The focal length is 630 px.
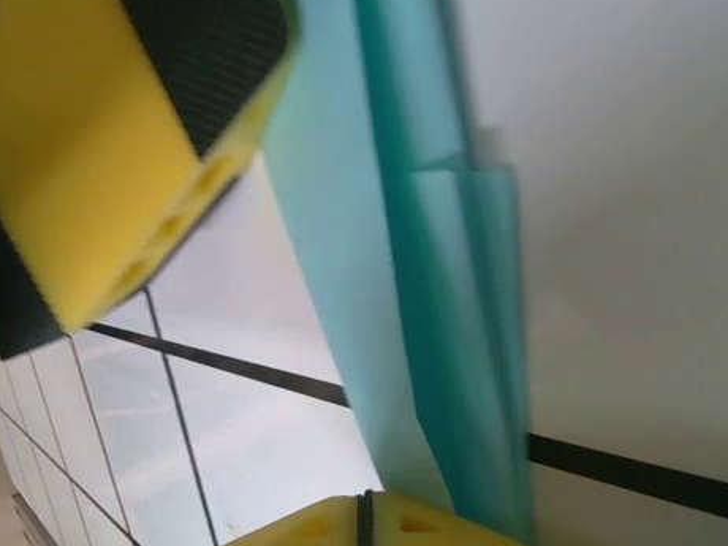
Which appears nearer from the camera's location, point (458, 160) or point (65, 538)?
point (458, 160)

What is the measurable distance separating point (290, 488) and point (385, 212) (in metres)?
0.076

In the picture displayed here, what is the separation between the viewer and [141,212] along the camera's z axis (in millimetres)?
88

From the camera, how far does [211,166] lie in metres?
0.093

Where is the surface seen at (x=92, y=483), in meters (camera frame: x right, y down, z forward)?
(-0.130, 0.101, 0.292)

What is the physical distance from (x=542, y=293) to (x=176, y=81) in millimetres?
54

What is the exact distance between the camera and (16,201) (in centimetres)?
8.6

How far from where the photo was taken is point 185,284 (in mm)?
145

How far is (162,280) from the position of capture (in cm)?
15.6

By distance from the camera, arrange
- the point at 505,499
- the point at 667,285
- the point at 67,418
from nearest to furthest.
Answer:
the point at 667,285, the point at 505,499, the point at 67,418

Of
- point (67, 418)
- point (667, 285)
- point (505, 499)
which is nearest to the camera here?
point (667, 285)

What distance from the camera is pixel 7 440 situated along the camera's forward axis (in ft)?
1.744

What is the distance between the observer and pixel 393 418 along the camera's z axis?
0.091 metres

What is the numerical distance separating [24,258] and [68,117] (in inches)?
0.88

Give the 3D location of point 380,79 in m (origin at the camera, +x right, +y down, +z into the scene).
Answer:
(0.002, -0.023, 0.077)

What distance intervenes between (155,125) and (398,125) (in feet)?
0.107

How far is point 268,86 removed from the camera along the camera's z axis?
8.5 centimetres

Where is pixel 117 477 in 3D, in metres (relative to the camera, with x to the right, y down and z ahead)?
(-0.101, 0.083, 0.249)

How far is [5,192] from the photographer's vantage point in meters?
0.085

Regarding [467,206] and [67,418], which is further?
[67,418]

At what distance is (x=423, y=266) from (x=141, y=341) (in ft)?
0.411

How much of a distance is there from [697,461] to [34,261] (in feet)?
0.291
